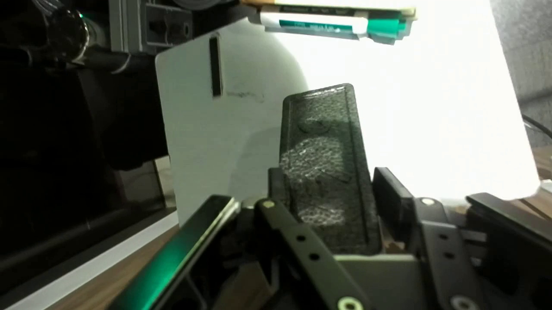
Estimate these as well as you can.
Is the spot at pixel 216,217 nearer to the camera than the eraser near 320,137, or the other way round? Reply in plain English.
The nearer one is the spot at pixel 216,217.

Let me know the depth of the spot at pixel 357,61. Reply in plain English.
It's 26.2 cm away.

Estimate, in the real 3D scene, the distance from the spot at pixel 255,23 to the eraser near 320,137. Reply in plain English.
Approximately 15.1 cm.

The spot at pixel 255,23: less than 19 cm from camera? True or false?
False.

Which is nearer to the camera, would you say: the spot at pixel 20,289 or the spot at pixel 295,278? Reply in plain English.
The spot at pixel 295,278 is nearer.

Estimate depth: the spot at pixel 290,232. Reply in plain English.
9.9 cm from the camera.

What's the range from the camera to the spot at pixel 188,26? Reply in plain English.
Its depth is about 33.5 cm.

